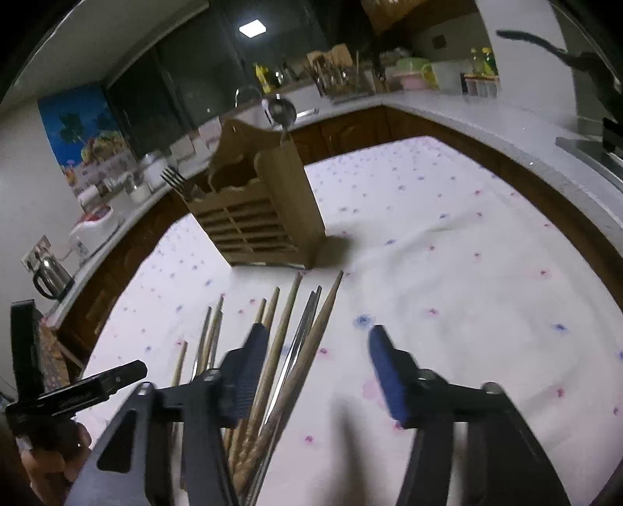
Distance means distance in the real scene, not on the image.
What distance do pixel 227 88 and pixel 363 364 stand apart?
2146 millimetres

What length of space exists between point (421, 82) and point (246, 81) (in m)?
1.311

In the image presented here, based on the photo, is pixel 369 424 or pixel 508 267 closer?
pixel 369 424

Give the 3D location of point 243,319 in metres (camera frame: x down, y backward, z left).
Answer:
(0.058, -0.251, 0.079)

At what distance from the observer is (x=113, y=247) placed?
0.886 m

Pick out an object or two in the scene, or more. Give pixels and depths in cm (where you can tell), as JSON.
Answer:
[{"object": "wooden cutlery holder", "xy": [256, 217], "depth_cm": 24.6}, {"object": "sink tap", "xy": [265, 105]}, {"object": "steel kettle", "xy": [51, 274]}, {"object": "L-shaped pale countertop", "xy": [447, 113], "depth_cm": 45.3}]

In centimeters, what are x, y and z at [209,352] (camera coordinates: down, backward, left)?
(9.2, -23.0, 11.6)

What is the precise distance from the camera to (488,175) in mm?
276

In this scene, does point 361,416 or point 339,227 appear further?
point 339,227

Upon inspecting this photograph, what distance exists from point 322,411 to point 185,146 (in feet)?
7.027

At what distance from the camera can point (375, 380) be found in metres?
0.157

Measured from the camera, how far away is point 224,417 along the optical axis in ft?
0.210

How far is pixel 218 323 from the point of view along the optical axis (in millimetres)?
259

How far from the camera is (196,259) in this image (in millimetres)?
406

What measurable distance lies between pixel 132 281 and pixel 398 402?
621 mm

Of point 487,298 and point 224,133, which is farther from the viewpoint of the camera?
point 224,133

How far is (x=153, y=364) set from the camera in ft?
0.793

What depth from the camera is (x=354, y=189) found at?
38.4 centimetres
